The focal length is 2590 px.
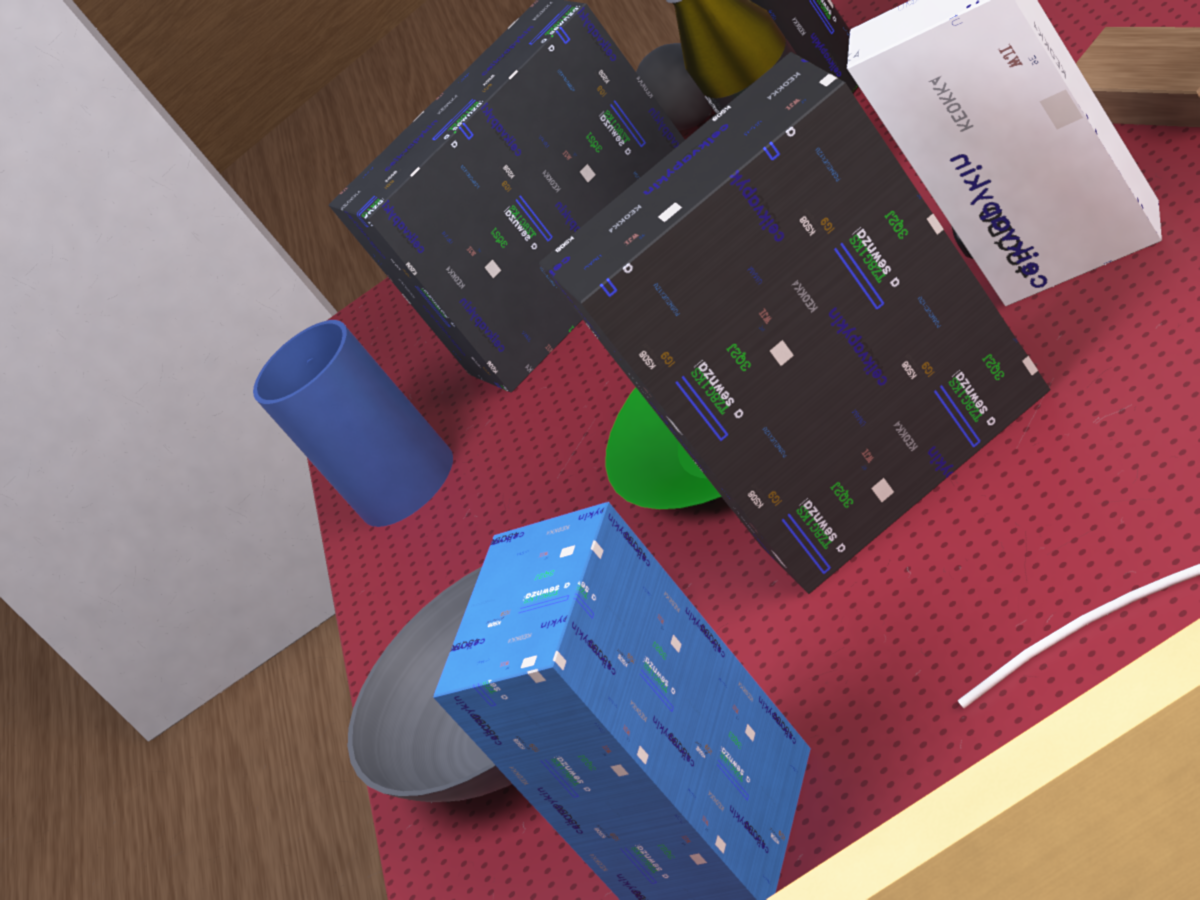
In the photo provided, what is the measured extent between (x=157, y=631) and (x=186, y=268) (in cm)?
50.0

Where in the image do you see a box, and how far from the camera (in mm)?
(1005, 139), 1287 mm

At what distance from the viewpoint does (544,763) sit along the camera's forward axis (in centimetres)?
109.1

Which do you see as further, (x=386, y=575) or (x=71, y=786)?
(x=71, y=786)

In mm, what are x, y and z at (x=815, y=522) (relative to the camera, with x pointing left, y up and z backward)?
(-105, -35, -1261)

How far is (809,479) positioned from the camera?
125.1 cm

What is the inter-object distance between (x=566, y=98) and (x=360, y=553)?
30.2 centimetres

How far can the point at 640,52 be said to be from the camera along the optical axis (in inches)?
155.21

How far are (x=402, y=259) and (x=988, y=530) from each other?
454mm

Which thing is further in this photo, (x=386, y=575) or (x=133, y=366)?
(x=133, y=366)

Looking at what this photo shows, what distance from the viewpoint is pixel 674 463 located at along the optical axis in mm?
1420

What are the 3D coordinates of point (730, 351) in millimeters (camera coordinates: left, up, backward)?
(-61, 46, -1209)

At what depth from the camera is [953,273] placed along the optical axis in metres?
1.236

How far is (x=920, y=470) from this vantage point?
127.1 cm

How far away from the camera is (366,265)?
13.008ft

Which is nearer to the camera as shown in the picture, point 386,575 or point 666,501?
point 666,501

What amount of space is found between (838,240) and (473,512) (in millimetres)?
385

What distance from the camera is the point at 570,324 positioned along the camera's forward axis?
1602 millimetres
